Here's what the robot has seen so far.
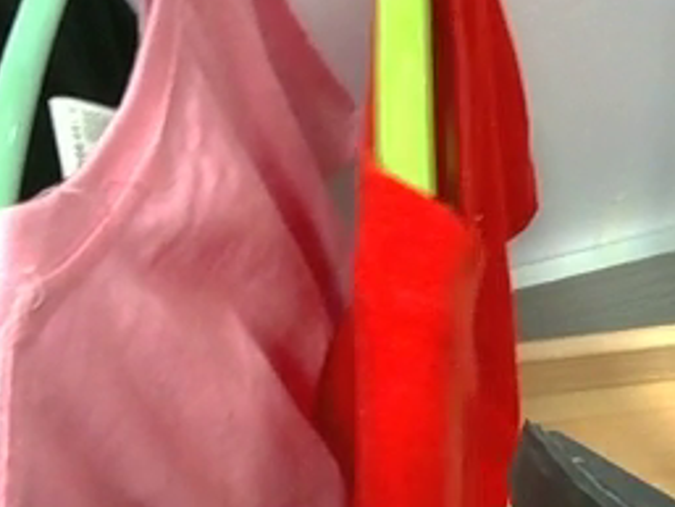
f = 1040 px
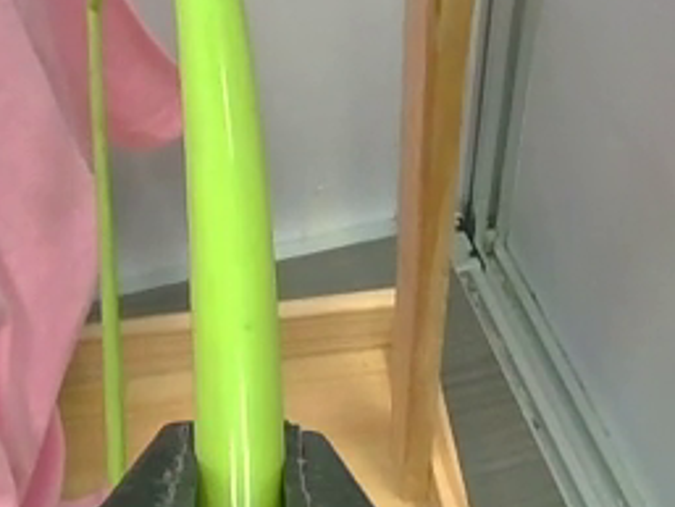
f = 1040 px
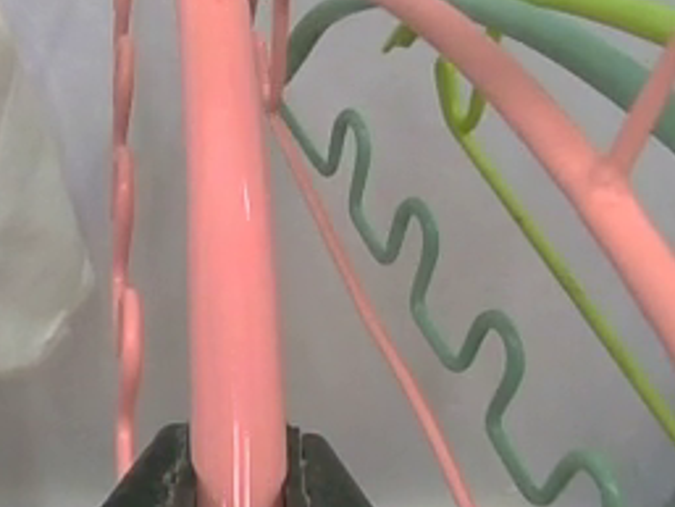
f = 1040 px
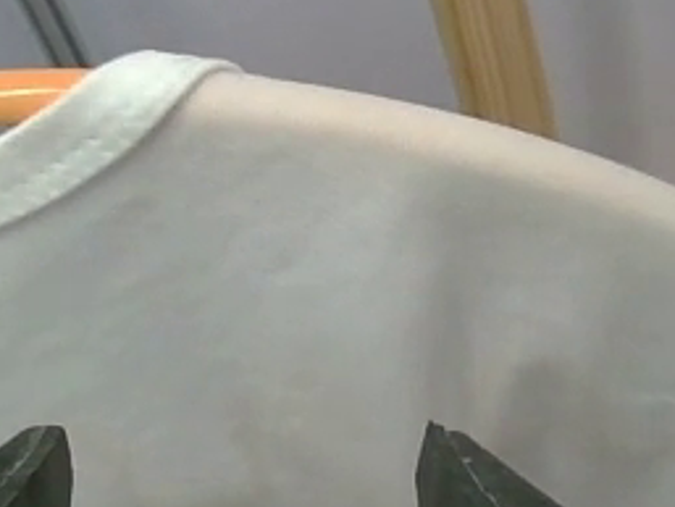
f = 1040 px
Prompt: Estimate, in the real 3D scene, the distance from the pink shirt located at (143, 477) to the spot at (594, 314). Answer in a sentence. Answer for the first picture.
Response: The actual distance between the pink shirt located at (143, 477) and the spot at (594, 314) is close to 544 mm.

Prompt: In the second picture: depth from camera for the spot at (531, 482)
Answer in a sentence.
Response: Measured from the camera, the spot at (531, 482) is 670 mm away.

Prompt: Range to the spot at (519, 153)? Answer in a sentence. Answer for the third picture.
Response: The distance between the lens and the spot at (519, 153) is 514 mm.

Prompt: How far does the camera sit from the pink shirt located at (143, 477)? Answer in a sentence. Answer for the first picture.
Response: The range from the camera to the pink shirt located at (143, 477) is 290 mm.

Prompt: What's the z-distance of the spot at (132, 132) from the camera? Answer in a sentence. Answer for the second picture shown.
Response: The spot at (132, 132) lies at roughly 618 mm from the camera.

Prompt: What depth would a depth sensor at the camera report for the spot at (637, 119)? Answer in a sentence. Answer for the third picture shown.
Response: The distance between the lens and the spot at (637, 119) is 180 mm.

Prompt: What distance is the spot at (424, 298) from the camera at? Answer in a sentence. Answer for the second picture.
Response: The picture puts the spot at (424, 298) at a depth of 495 mm.

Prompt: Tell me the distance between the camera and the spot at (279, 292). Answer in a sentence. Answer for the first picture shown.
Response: The picture puts the spot at (279, 292) at a depth of 394 mm.

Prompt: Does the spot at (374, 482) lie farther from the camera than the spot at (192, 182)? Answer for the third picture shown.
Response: Yes

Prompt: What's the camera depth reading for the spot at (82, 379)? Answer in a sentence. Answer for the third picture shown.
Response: The distance from the camera to the spot at (82, 379) is 592 mm.

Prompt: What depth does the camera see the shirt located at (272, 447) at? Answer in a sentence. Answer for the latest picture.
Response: The distance between the camera and the shirt located at (272, 447) comes out to 227 mm.

